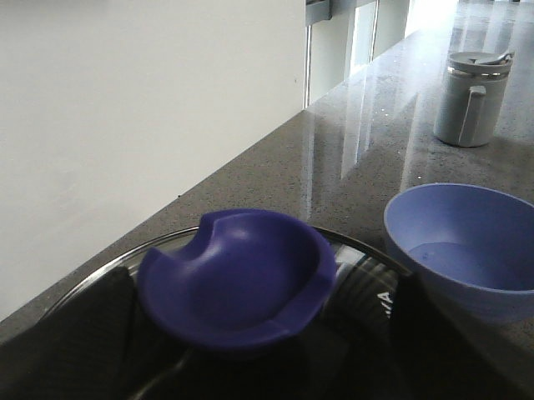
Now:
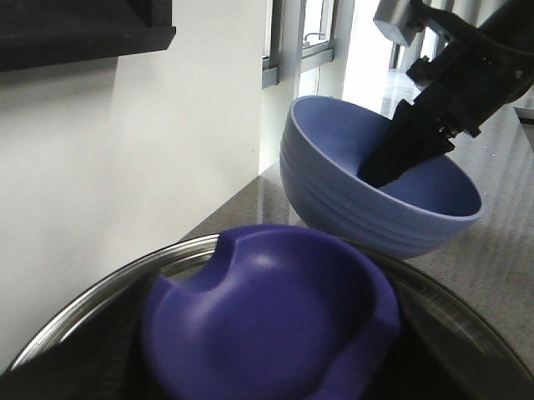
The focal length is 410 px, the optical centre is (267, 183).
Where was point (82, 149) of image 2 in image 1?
[72, 51]
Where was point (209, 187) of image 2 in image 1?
[242, 118]
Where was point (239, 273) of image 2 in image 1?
moved
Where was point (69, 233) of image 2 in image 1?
[67, 155]
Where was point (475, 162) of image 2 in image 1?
out of view
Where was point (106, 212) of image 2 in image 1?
[113, 133]
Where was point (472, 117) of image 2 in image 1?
out of view
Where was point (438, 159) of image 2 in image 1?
moved
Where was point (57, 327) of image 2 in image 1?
moved
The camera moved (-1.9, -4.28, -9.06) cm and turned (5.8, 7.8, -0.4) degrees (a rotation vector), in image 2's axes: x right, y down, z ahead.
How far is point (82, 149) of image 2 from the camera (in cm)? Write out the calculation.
Match in image 1: (72, 51)
Lens distortion: small
Corrected for the turn = (72, 51) rotated by (-5.8, -7.8, 0.4) degrees = (6, 86)
Parallax in x = 6 - 82 = -76 px
Pixels from centre = 6 - 267 = -261 px
Depth = (focal length * move right - pixels from centre * move ahead) / parallax = (410 * (-1.9) - (-261) * (-9.06)) / (-76) = (-779 - 2364.66) / (-76) = -3143.66 / (-76) = 41.4 cm
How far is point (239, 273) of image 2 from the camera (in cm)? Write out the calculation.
Match in image 1: it moved, so can't triangulate
Estimated depth: about 10.6 cm
